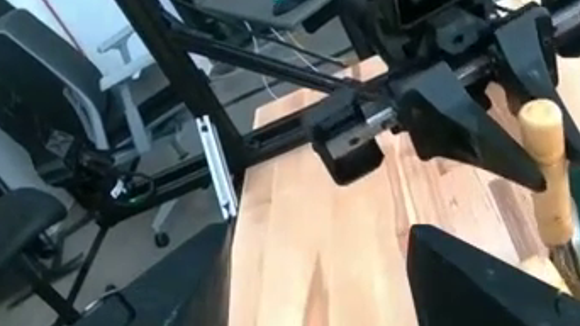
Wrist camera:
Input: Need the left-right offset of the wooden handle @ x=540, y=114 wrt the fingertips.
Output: Right: 10.2 cm.
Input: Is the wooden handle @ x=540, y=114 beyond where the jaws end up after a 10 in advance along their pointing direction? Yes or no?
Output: No.
